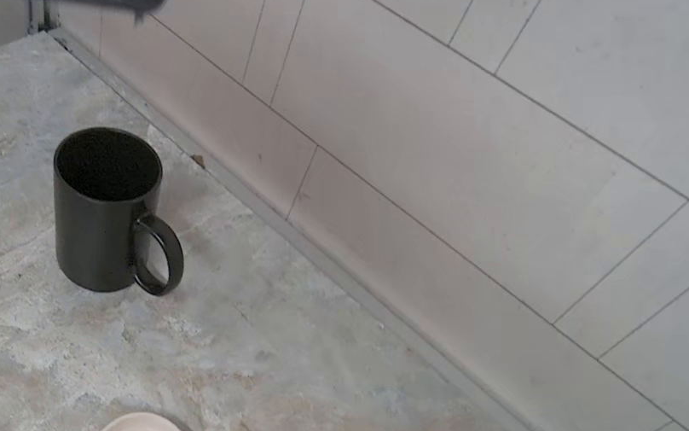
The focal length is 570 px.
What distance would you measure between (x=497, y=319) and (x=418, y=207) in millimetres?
108

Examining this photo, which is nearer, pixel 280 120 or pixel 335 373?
pixel 335 373

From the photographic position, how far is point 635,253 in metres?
0.45

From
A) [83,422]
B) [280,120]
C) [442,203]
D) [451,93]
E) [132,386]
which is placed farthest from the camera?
[280,120]

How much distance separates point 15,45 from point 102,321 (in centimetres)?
38.7

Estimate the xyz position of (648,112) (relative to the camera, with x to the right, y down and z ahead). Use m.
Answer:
(0.168, -0.051, 0.417)

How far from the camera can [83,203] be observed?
0.39 meters

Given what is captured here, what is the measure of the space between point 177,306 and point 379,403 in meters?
0.18

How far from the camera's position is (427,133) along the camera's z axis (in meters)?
0.49

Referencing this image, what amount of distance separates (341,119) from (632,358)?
27.4 centimetres

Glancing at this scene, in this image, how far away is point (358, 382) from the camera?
0.49m

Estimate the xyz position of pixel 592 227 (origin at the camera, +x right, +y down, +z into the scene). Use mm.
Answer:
(159, 13, 459)

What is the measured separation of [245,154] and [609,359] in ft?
1.16

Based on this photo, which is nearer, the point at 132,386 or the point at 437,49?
the point at 132,386

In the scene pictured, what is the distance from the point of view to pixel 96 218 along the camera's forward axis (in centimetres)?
39.9

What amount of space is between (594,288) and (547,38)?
0.542 ft

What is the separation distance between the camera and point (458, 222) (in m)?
0.51

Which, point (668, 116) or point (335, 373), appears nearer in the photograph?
point (668, 116)

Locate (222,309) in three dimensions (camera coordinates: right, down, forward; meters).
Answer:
(-0.106, 0.077, 0.489)

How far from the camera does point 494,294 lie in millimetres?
514

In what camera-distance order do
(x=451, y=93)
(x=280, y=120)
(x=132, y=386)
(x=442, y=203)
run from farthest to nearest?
1. (x=280, y=120)
2. (x=442, y=203)
3. (x=451, y=93)
4. (x=132, y=386)

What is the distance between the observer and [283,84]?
0.55m

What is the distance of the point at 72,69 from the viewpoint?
25.20 inches
